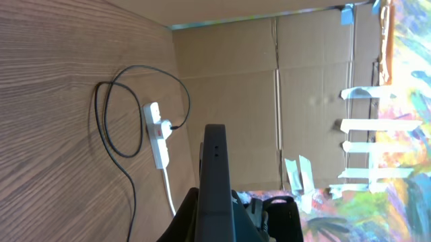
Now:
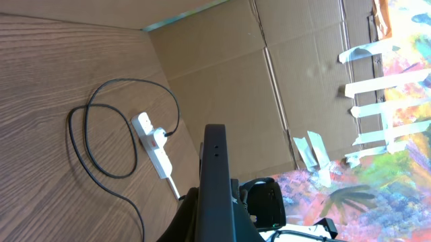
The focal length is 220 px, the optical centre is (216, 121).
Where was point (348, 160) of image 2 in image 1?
[331, 191]
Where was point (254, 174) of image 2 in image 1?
[241, 186]
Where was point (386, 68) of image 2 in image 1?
[382, 112]
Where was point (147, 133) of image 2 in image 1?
[154, 122]
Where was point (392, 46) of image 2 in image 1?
[390, 94]
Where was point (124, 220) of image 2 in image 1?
[120, 196]
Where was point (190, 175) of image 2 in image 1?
[181, 172]
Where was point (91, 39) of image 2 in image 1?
[126, 24]
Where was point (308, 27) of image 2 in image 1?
[319, 60]
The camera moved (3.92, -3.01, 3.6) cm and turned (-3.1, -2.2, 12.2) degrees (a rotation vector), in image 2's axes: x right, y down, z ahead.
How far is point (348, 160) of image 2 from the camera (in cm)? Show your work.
Match in image 1: (331, 191)
Lens distortion: small
With the camera's turn undone = (331, 191) rotated by (3.1, 2.2, -12.2) degrees = (352, 153)
Shift in y = 153 − 160 = -7 px, too small to triangulate
Estimated depth ≈ 105.5 cm
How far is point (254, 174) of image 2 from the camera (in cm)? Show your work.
Match in image 1: (241, 186)
Lens distortion: small
With the camera's turn undone = (241, 186) rotated by (3.1, 2.2, -12.2) degrees = (261, 166)
Shift in y = 166 − 174 = -8 px, too small to triangulate
Estimated depth ≈ 110.6 cm
